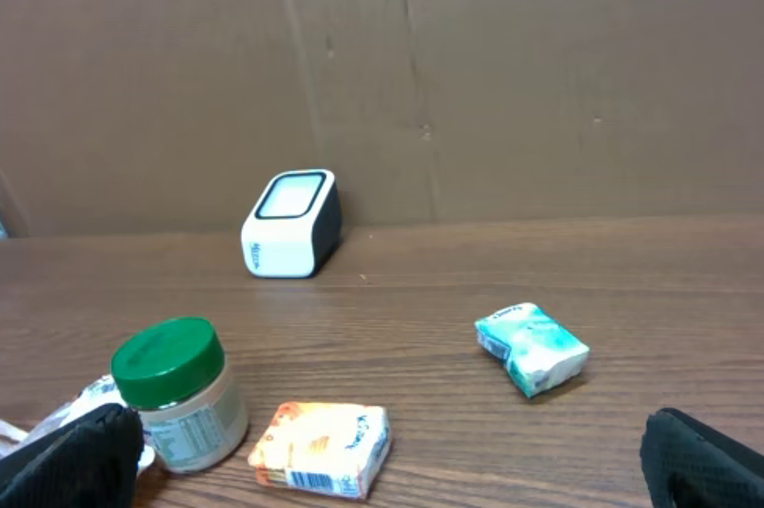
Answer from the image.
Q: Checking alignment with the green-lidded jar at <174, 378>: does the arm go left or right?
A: left
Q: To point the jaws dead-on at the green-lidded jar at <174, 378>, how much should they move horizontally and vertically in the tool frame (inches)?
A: 5.4 left and 5.1 down
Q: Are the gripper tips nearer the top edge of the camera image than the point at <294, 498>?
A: yes
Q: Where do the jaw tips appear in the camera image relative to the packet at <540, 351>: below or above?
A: below
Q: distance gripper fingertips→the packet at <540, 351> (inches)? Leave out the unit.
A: 10.7
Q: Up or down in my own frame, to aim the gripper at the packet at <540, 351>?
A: down
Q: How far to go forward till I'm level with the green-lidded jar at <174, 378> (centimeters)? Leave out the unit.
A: 17.2
